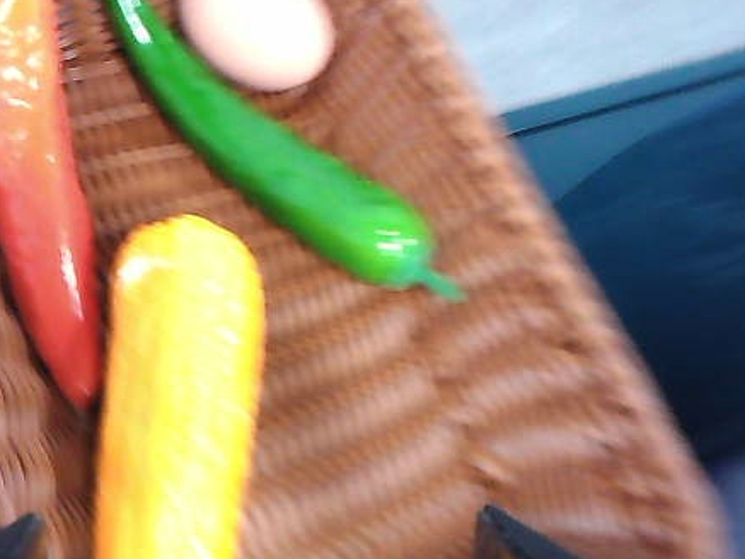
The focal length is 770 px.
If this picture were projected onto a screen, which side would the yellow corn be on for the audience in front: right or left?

Left.

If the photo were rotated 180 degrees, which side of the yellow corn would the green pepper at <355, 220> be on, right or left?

Left.

